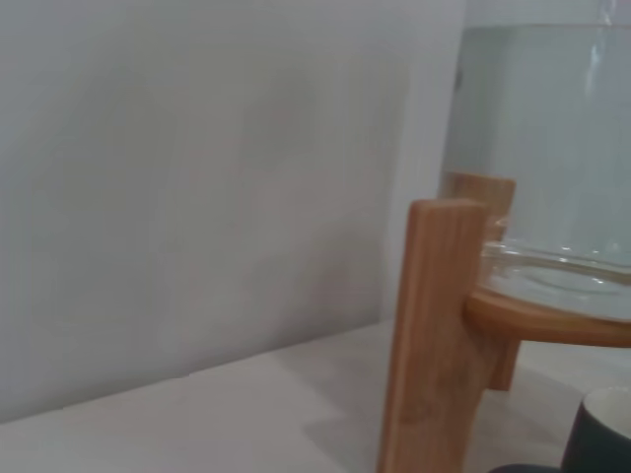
> Camera distance of pixel (524, 377)?
Options: 17 inches | 28 inches | 46 inches | 76 inches
17 inches
> Which object, pixel (402, 387) or pixel (160, 57), has more distance to the camera?
Options: pixel (402, 387) | pixel (160, 57)
pixel (160, 57)
> For this photo, is pixel (122, 276) or pixel (432, 310) closer to the camera?
Options: pixel (122, 276) | pixel (432, 310)
pixel (432, 310)
> Tell me the distance between pixel (160, 57) and pixel (524, 377).
Options: 13 inches | 3 inches | 6 inches | 26 inches
13 inches
> i need the depth for pixel (54, 185)
Options: 13 inches | 24 inches
13 inches
